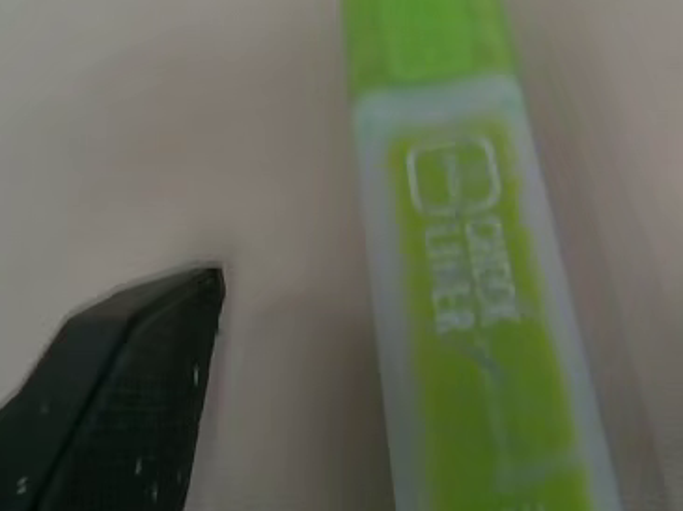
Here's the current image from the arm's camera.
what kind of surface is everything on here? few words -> plain pale beige-grey surface
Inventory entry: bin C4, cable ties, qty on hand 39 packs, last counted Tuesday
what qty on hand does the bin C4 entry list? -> 39 packs
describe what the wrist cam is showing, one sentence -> A blurry close-up of a lime green, marker-like item with pale printed lettering lying on a plain light surface, with a dark pointed gripper finger at the lower left.
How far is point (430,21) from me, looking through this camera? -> Approximately 9.8 centimetres.
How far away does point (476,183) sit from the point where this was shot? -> 8.7 centimetres or so.
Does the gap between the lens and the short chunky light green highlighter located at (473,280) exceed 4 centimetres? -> yes
